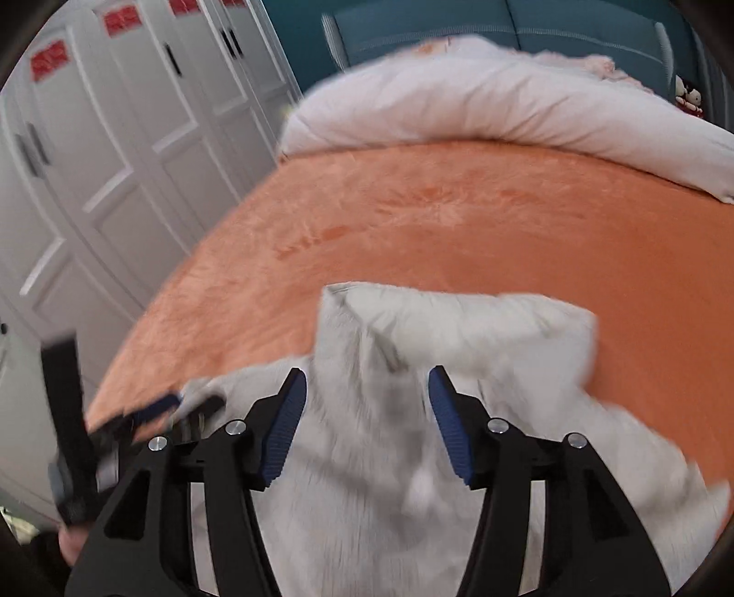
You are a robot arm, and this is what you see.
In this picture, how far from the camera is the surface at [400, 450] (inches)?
7.2 in
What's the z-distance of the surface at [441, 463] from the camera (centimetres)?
17.0 cm
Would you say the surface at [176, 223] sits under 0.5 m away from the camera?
No
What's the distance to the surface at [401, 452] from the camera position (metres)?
0.182 m
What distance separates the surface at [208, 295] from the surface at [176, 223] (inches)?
37.1 in
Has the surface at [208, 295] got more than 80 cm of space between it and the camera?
No
